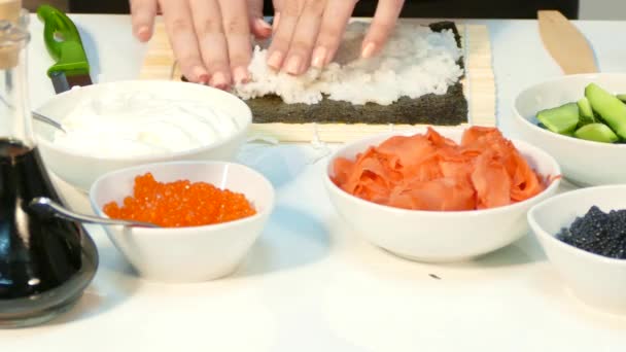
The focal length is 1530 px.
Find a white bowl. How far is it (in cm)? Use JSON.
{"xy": [438, 224], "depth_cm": 86.7}
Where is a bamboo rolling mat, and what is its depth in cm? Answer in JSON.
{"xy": [353, 131], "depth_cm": 110.3}
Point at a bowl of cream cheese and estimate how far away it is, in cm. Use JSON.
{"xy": [139, 128], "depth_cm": 97.7}
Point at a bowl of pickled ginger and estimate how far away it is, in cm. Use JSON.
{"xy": [440, 190], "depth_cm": 88.5}
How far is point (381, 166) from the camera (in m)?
0.921
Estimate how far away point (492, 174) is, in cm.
89.6
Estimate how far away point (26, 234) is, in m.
0.828
